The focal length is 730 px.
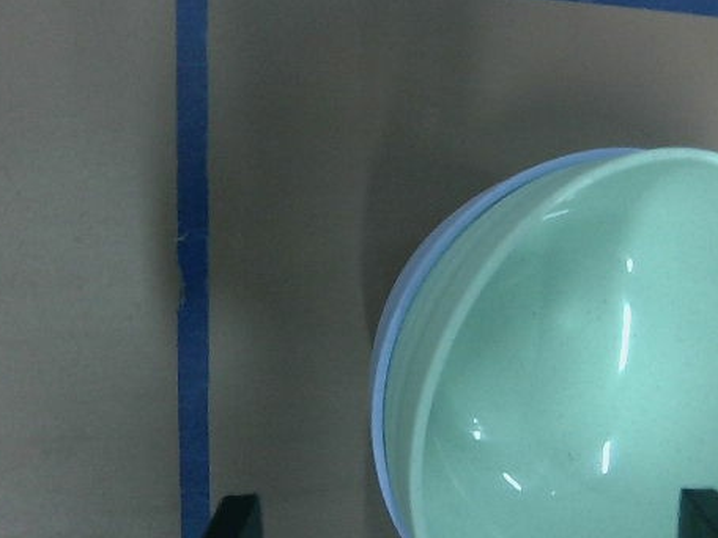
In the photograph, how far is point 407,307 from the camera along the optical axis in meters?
0.20

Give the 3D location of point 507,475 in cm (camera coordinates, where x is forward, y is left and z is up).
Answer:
(26.9, -5.5, -7.7)

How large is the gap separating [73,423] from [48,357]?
0.079ft

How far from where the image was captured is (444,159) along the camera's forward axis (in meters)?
0.27

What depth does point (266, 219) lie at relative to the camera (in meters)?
0.25

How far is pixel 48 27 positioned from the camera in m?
0.23

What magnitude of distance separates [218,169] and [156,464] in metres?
0.10

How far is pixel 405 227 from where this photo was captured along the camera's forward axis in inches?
10.46

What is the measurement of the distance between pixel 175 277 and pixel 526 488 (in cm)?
14.7

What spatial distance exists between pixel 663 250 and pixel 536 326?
5.3cm

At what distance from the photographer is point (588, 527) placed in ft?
0.84

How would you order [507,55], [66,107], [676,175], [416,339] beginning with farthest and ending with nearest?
[507,55]
[66,107]
[676,175]
[416,339]

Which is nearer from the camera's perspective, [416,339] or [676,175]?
[416,339]

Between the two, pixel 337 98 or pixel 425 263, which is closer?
pixel 425 263

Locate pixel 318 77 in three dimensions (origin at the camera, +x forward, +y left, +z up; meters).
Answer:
(0.251, 0.014, 0.066)

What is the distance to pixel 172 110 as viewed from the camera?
24.3 cm

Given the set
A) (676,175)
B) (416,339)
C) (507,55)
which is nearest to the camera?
(416,339)

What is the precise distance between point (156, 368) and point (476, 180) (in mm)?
132

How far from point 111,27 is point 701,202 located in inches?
7.66

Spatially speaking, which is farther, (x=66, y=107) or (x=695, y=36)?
(x=695, y=36)

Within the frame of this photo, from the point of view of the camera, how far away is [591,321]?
0.27 metres

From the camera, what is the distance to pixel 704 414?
0.25m

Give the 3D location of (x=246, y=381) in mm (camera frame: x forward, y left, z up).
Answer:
(262, 39, -40)
